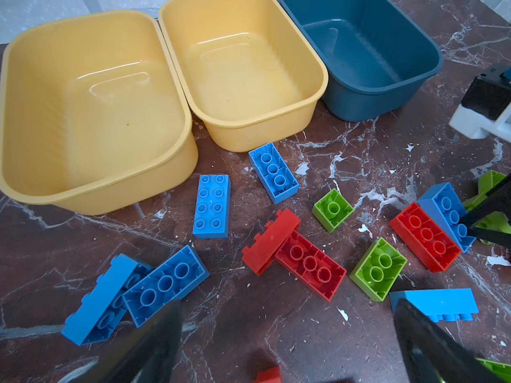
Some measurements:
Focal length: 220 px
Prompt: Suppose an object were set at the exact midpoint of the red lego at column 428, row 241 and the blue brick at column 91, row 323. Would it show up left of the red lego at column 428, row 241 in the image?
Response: Yes.

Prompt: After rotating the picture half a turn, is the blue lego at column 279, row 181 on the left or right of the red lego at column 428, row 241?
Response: Right.

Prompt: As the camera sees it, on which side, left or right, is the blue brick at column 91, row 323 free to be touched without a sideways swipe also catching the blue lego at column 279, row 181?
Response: Left.

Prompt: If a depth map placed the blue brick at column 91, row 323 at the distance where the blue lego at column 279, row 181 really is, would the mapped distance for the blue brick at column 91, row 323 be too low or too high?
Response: Too high.

